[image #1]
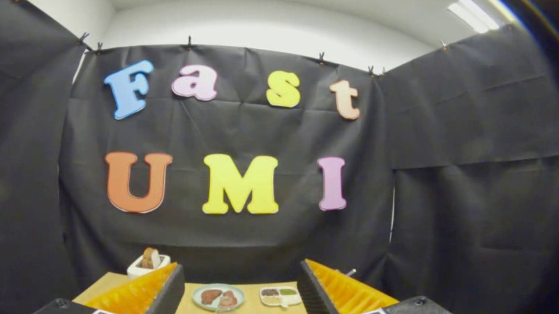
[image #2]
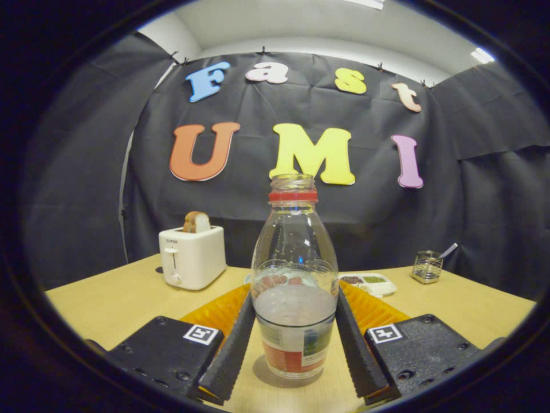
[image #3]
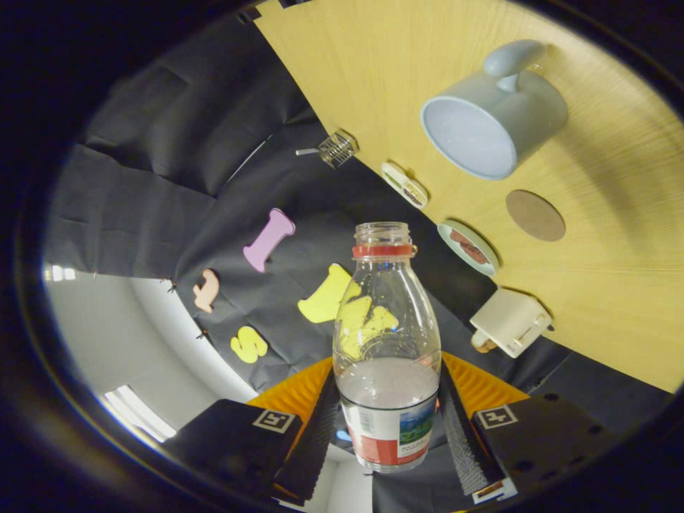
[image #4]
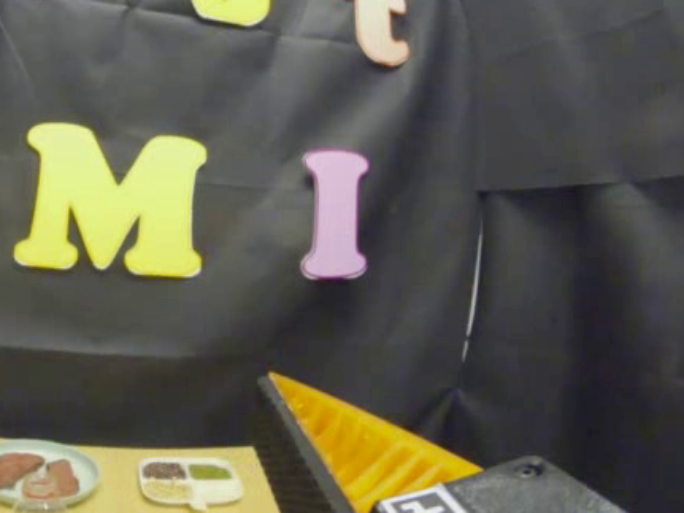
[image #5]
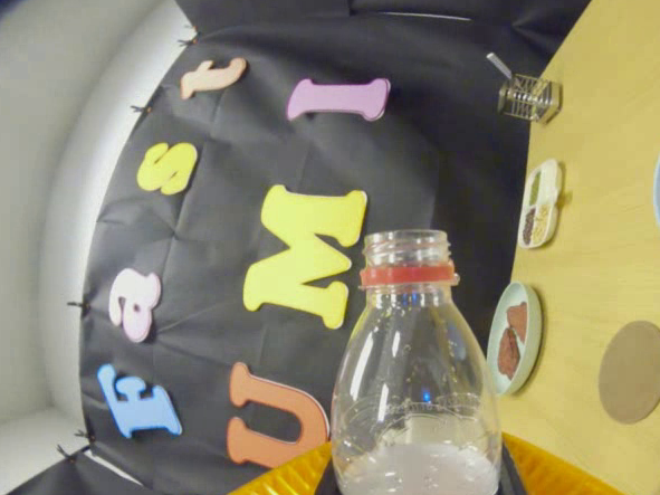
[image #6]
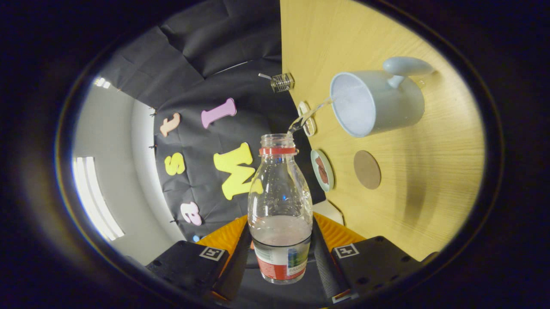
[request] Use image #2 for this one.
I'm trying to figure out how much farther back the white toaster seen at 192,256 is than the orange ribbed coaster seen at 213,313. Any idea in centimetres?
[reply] 30.0 centimetres
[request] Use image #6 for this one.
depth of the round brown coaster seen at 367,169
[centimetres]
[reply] 25.3 centimetres
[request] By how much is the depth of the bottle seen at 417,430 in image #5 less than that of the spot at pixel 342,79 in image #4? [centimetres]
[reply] 103.6 centimetres
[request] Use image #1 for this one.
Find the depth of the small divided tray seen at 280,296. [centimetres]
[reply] 71.9 centimetres
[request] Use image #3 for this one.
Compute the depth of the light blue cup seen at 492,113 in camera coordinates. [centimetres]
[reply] 8.1 centimetres
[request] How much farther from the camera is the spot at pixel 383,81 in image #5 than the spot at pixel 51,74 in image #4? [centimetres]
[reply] 12.9 centimetres
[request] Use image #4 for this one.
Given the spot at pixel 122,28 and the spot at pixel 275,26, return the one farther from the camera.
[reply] the spot at pixel 275,26
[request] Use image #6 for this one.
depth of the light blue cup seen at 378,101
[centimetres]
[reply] 7.9 centimetres
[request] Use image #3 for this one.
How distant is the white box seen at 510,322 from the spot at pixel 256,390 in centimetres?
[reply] 136.4 centimetres
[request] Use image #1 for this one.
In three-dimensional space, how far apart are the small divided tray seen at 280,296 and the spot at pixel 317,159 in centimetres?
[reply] 75.1 centimetres
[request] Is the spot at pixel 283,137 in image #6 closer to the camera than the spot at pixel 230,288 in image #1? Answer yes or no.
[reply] yes
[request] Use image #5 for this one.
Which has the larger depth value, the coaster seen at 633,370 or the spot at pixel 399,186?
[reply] the spot at pixel 399,186
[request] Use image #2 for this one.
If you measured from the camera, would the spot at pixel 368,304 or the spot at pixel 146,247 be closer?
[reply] the spot at pixel 368,304
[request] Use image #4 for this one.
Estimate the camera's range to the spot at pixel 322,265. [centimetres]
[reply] 108.8 centimetres
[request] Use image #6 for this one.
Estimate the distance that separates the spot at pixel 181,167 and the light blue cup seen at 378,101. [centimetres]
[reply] 122.0 centimetres
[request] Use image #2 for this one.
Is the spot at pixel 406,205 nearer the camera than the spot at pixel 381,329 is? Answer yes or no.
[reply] no
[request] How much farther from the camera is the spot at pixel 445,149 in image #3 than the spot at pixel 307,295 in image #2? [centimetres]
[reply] 5.2 centimetres
